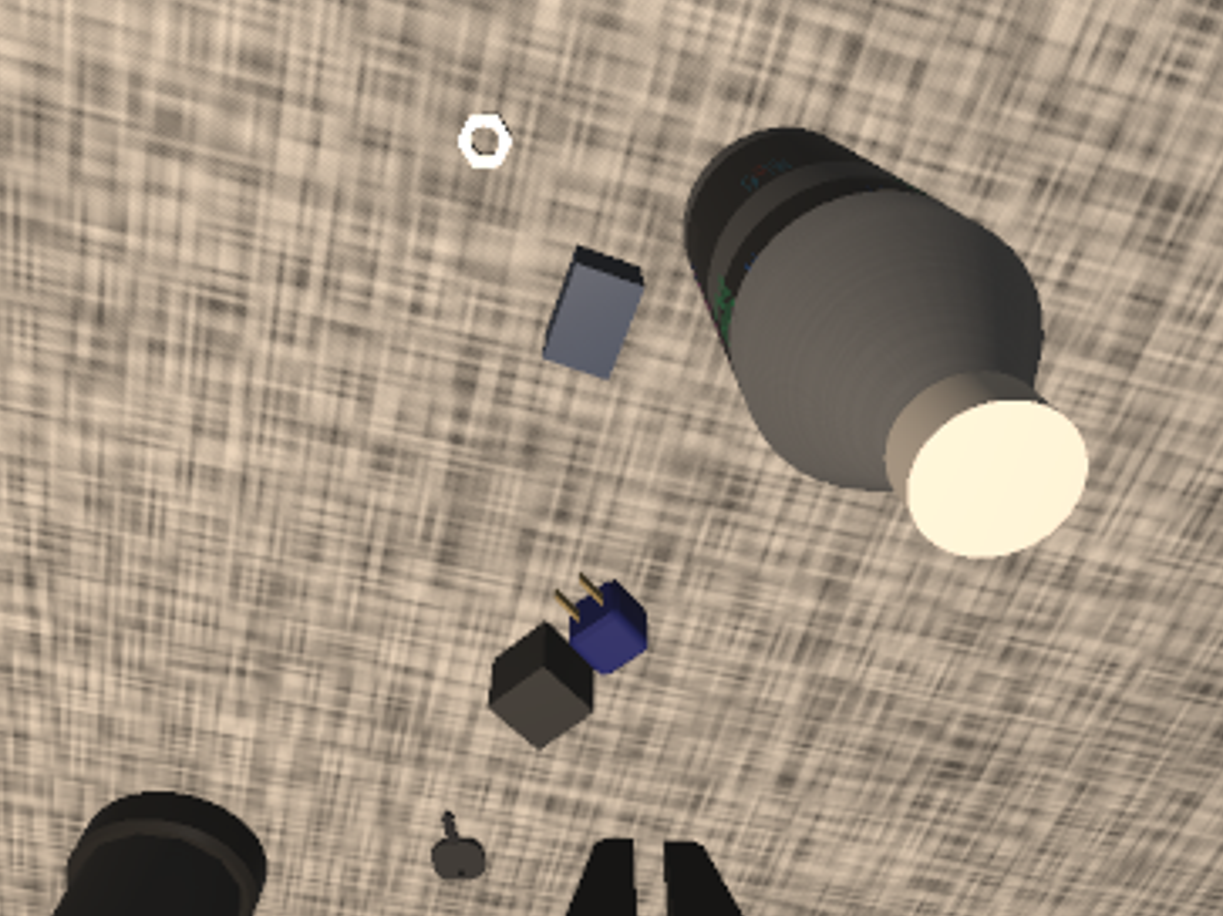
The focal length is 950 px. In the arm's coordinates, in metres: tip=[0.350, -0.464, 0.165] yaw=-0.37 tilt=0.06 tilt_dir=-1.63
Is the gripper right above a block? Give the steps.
Block: pixel (594, 311)
Going straight down, the gripper lands at: (607, 336)
Gap right in the image ≈ -0.004 m
Gap up in the image ≈ 0.008 m
Image right, in the arm's axes = (cos(yaw), sin(yaw)) = (cos(-0.37), sin(-0.37)) = (0.932, -0.362)
Image up, in the arm's axes = (-sin(yaw), cos(yaw)) = (0.362, 0.932)
Move = gap right · image right + gap up · image up = -0.004 · (0.932, -0.362) + 0.008 · (0.362, 0.932) = (-0.001, 0.009) m
New position = tip + move = (0.350, -0.464) + (-0.001, 0.009) = (0.349, -0.455) m
Distance to move = √((-0.001)² + 0.009²) = 0.009 m
Lined up (within 0.02 m)? 0.009 < 0.02, so yes
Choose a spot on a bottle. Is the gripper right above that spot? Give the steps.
Bottle: pixel (884, 338)
Going straight down, the gripper lands at: (607, 336)
Gap right in the image ≈ 0.049 m
Gap up in the image ≈ 0.048 m
Image right, in the arm's axes = (cos(yaw), sin(yaw)) = (cos(-0.37), sin(-0.37)) = (0.932, -0.362)
Image up, in the arm's axes = (-sin(yaw), cos(yaw)) = (0.362, 0.932)
Move = gap right · image right + gap up · image up = 0.049 · (0.932, -0.362) + 0.048 · (0.362, 0.932) = (0.063, 0.027) m
New position = tip + move = (0.350, -0.464) + (0.063, 0.027) = (0.413, -0.437) m
Distance to move = √(0.063² + 0.027²) = 0.069 m
Lined up (within 0.02 m)? 0.069 ≥ 0.02, so no
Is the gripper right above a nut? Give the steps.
Nut: pixel (480, 156)
Going straight down, the gripper lands at: (607, 336)
Gap right in the image ≈ -0.043 m
Gap up in the image ≈ 0.056 m
Image right, in the arm's axes = (cos(yaw), sin(yaw)) = (cos(-0.37), sin(-0.37)) = (0.932, -0.362)
Image up, in the arm's axes = (-sin(yaw), cos(yaw)) = (0.362, 0.932)
Move = gap right · image right + gap up · image up = -0.043 · (0.932, -0.362) + 0.056 · (0.362, 0.932) = (-0.020, 0.068) m
New position = tip + move = (0.350, -0.464) + (-0.020, 0.068) = (0.330, -0.396) m
Distance to move = √((-0.020)² + 0.068²) = 0.071 m
Lined up (within 0.02 m)? 0.071 ≥ 0.02, so no
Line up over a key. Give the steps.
Key: pixel (456, 853)
Going straight down, the gripper lands at: (607, 336)
Gap right in the image ≈ -0.063 m
Gap up in the image ≈ -0.274 m
Image right, in the arm's axes = (cos(yaw), sin(yaw)) = (cos(-0.37), sin(-0.37)) = (0.932, -0.362)
Image up, in the arm's axes = (-sin(yaw), cos(yaw)) = (0.362, 0.932)
Move = gap right · image right + gap up · image up = -0.063 · (0.932, -0.362) + (-0.274) · (0.362, 0.932) = (-0.158, -0.233) m
New position = tip + move = (0.350, -0.464) + (-0.158, -0.233) = (0.192, -0.697) m
Distance to move = √((-0.158)² + (-0.233)²) = 0.282 m
Lined up before the move (within 0.02 m)? 0.282 ≥ 0.02, so no
